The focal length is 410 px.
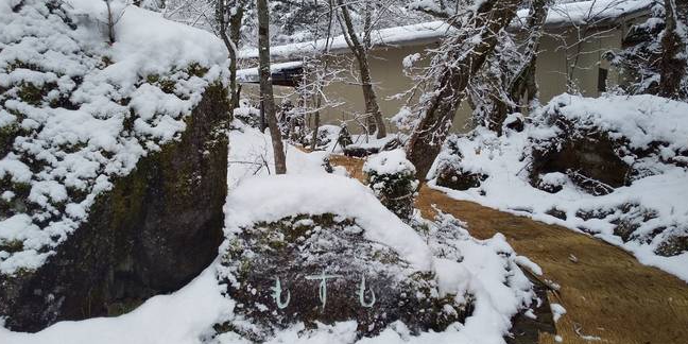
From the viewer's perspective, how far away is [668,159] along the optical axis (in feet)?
21.2

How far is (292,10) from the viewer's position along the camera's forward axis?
2012cm

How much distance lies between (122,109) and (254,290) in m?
1.73

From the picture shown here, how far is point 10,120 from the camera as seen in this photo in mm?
2685

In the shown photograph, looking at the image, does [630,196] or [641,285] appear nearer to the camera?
[641,285]

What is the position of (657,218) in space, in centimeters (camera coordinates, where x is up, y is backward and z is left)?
(-60, -534, -407)

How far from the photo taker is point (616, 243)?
5504 millimetres

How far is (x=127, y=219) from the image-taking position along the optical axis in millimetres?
3053

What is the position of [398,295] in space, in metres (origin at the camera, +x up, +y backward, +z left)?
(-1.02, -3.37, -0.45)

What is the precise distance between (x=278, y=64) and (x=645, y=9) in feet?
37.8

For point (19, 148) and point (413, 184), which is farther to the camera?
point (413, 184)

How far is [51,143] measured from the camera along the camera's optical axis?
9.27 ft

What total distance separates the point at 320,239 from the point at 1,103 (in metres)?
2.43

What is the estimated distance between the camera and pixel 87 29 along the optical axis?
3111 millimetres

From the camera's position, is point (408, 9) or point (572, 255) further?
point (408, 9)

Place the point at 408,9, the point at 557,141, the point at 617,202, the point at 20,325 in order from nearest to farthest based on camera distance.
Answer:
the point at 20,325, the point at 617,202, the point at 557,141, the point at 408,9

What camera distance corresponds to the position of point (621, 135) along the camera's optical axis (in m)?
6.77

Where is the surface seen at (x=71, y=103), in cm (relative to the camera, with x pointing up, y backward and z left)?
(50, -297, 199)

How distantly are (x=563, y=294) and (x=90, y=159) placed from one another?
454 centimetres

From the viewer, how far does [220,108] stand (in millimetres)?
3540

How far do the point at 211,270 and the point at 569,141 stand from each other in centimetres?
674

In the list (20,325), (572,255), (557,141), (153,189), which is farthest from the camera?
(557,141)

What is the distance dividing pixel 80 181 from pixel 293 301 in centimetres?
180
